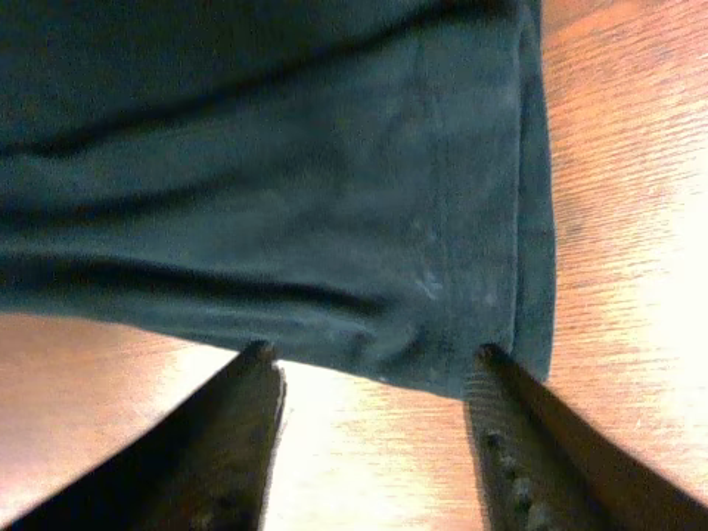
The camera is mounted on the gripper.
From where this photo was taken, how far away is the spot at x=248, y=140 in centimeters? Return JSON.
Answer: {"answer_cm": 16.4}
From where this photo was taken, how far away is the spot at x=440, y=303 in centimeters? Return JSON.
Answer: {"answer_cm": 16.3}
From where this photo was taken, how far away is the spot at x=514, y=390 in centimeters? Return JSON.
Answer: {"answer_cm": 7.7}
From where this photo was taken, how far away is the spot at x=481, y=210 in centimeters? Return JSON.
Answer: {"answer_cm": 14.5}
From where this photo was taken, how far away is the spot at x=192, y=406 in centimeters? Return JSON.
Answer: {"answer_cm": 7.3}
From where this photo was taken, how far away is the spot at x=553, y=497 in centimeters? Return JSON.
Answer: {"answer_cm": 6.3}
